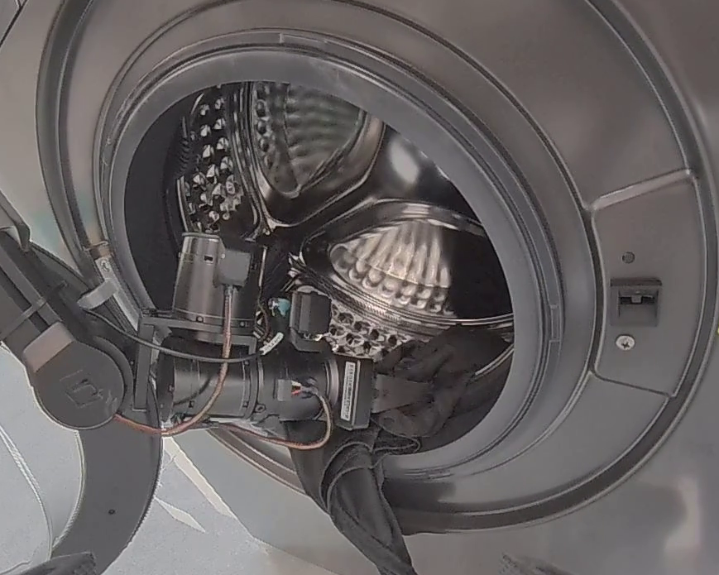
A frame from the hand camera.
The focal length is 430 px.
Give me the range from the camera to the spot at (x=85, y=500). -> Maybe 0.343 m.
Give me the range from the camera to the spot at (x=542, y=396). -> Maybe 0.227 m.
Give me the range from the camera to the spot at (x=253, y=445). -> Maybe 0.423 m.
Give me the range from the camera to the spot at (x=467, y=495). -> Maybe 0.307 m.
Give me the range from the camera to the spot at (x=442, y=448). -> Maybe 0.290 m.
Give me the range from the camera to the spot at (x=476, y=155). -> Maybe 0.175 m.
